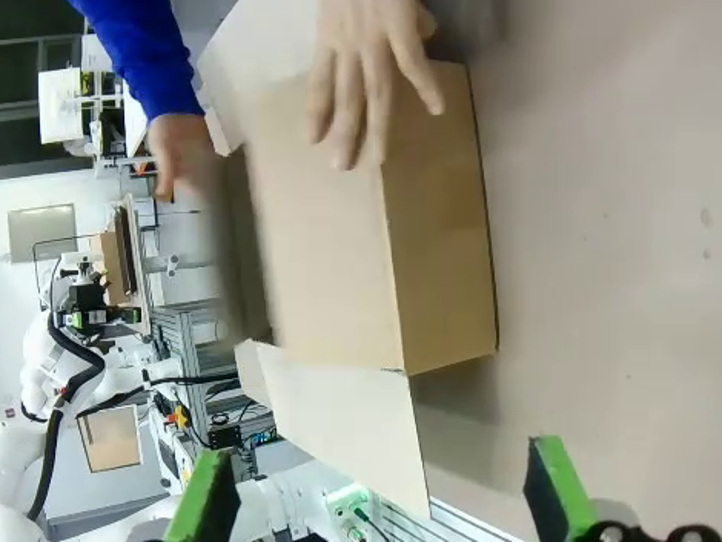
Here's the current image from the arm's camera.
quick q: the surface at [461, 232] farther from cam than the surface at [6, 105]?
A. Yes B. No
B.
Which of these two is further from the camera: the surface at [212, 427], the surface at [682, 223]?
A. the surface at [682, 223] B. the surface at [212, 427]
B.
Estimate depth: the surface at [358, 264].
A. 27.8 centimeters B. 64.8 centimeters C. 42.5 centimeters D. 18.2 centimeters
C.
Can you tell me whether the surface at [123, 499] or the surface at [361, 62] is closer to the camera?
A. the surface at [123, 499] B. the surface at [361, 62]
B.
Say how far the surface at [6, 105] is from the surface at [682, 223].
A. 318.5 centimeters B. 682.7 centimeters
B.
